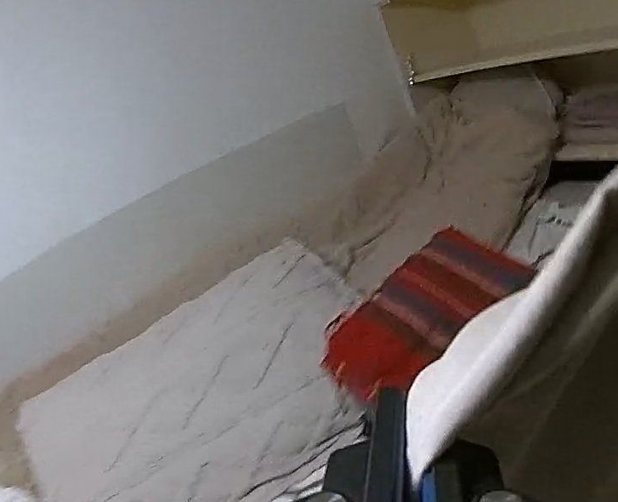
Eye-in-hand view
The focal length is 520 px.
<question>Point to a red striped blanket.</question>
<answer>column 426, row 310</answer>
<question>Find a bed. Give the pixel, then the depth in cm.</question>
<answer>column 208, row 391, 81 centimetres</answer>
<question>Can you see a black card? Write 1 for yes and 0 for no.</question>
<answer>0</answer>
